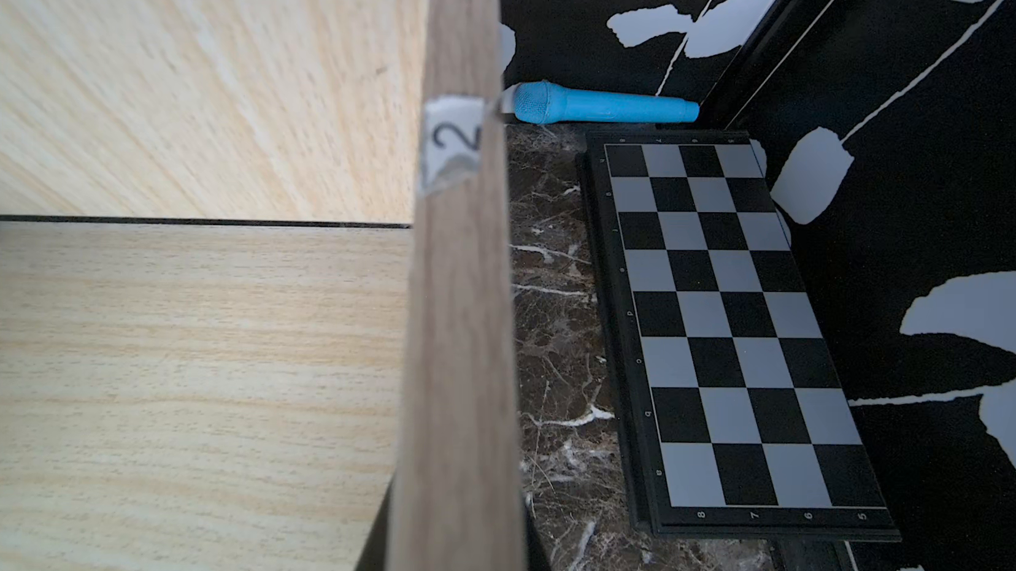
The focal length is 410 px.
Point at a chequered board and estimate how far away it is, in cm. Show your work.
Location: (724, 316)
Opposite edges: (625, 366), (816, 320)
Apparent size = √((816 − 625)² + (366 − 320)²) = 196 px
Real size ≈ 18.0 cm
Distance from the camera = focal length × real size ÷ apparent size = 410 × 18.0 ÷ 196 = 37.7 cm
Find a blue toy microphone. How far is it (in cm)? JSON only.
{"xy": [596, 104], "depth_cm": 49.7}
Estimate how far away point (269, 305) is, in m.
0.165
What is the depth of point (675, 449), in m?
0.324
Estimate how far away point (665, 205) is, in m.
0.417
